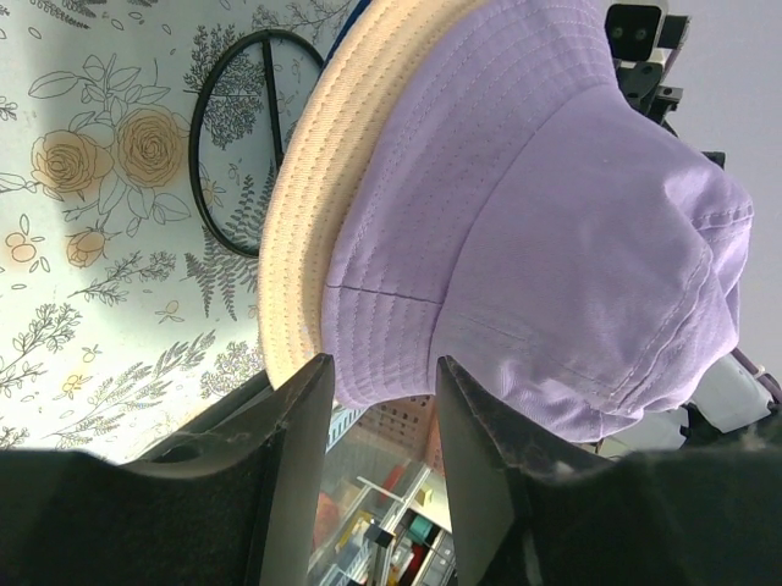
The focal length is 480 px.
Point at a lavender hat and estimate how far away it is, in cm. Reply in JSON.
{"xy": [535, 237], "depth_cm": 18.1}
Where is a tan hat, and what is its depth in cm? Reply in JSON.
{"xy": [392, 37], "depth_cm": 17.1}
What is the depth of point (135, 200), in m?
0.236
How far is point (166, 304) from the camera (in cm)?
27.4
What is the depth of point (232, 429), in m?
0.085
